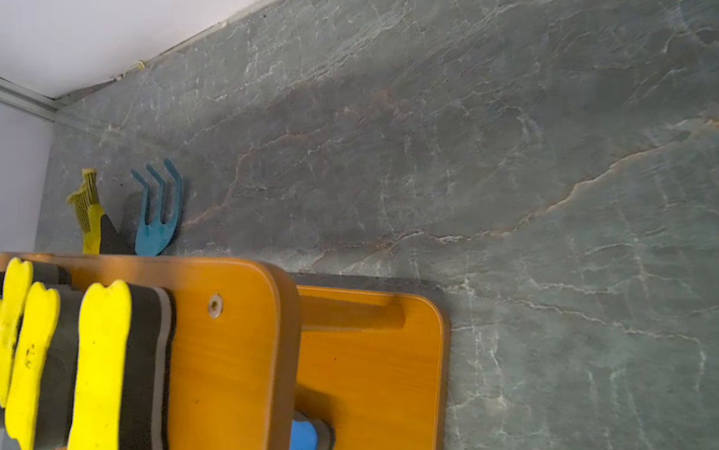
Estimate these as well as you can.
What depth would a depth sensor at the camera report for point (674, 377)? Tell me briefly. The depth of point (674, 377) is 193 mm.
What depth does the camera see point (244, 278) at? Tell me briefly. The camera depth at point (244, 278) is 129 mm.
Which is nearer in depth, point (622, 439) or point (354, 262)? Answer in a sentence. The nearer to the camera, of point (622, 439) and point (354, 262), is point (622, 439).
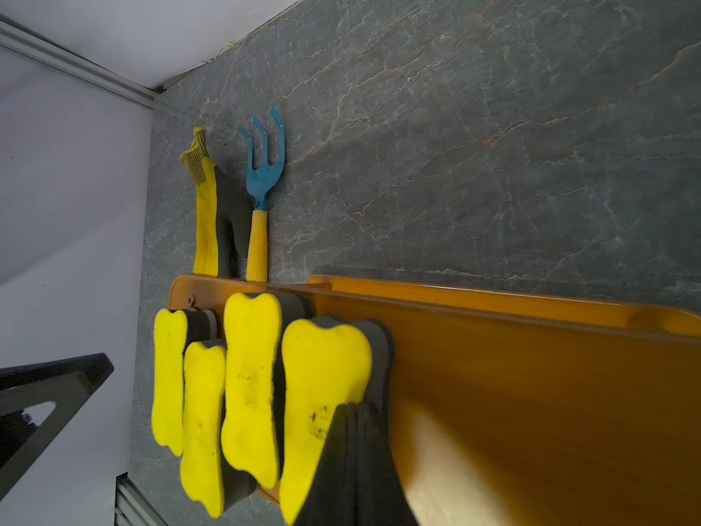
What depth would a depth sensor at the camera report for point (140, 197)? Tell me briefly. The depth of point (140, 197) is 594 mm.
What depth does the camera see point (430, 84) at? Tell me briefly. The camera depth at point (430, 84) is 258 mm.
Which is nearer in depth, point (692, 147) or point (296, 96)? Answer in a sentence. The nearer to the camera, of point (692, 147) and point (296, 96), is point (692, 147).
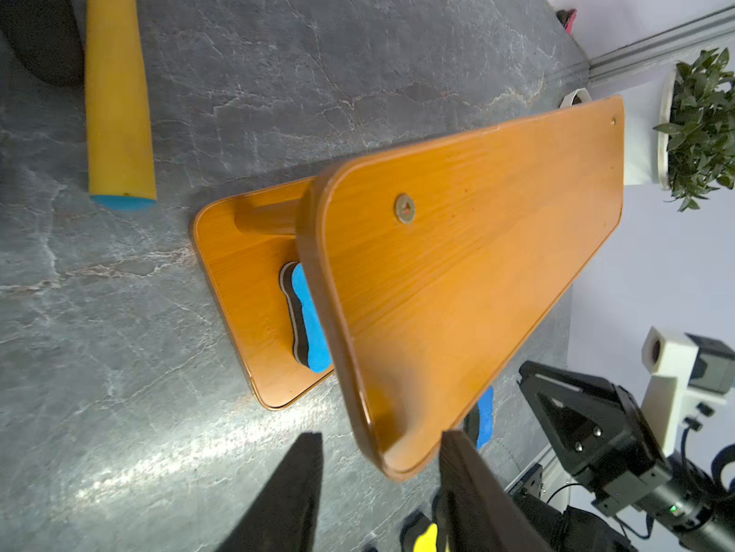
What depth would a depth sensor at the camera report for point (66, 70)? Tell me briefly. The depth of point (66, 70) is 134 mm.
What depth does the camera see point (74, 412) at? Tell me briefly. The camera depth at point (74, 412) is 156 mm.
Which is nearer in depth, point (300, 118) or point (491, 449)? Answer in a sentence. The nearer to the camera, of point (300, 118) and point (491, 449), is point (300, 118).
